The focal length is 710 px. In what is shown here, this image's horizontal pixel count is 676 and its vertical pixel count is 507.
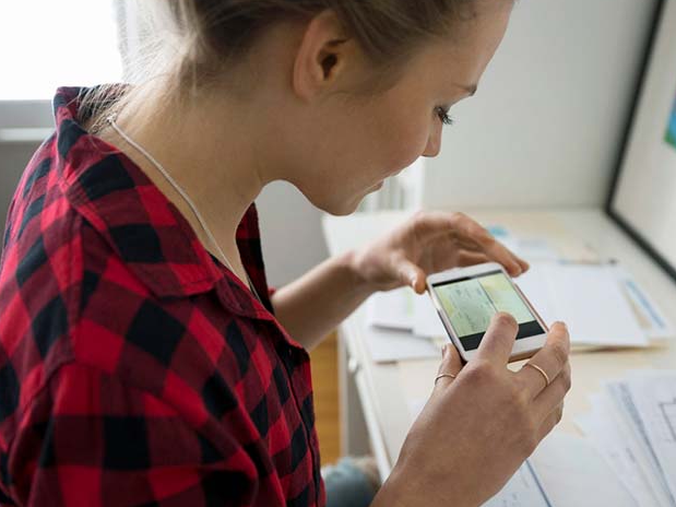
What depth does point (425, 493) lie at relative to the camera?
58cm

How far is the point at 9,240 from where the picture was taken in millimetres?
578

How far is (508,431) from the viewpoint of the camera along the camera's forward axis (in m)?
0.59

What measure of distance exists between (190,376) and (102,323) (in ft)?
0.21

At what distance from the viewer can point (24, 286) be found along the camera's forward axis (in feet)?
1.56

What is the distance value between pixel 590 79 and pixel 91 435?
1.05 meters

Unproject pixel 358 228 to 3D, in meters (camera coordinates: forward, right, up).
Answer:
(1.24, 0.04, 0.04)

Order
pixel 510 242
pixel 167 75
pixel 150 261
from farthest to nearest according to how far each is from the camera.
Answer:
pixel 510 242
pixel 167 75
pixel 150 261

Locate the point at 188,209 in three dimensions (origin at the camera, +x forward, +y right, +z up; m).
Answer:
(0.58, -0.12, 0.04)

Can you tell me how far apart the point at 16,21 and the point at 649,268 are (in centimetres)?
155

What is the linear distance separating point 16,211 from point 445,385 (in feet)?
1.28

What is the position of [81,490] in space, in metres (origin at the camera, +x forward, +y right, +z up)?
(0.43, -0.15, -0.14)

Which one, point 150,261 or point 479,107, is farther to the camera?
point 479,107

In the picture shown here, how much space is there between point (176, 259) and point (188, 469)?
14 cm

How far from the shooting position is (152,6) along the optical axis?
555 millimetres

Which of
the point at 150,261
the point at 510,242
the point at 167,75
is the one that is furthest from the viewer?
the point at 510,242

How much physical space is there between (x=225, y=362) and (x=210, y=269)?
67mm

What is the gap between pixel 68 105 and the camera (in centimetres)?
63

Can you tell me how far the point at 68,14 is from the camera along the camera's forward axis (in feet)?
5.86

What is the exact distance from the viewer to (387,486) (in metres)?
0.59

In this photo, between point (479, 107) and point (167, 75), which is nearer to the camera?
point (167, 75)

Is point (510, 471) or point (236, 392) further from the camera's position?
point (510, 471)

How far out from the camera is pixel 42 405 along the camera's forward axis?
430mm
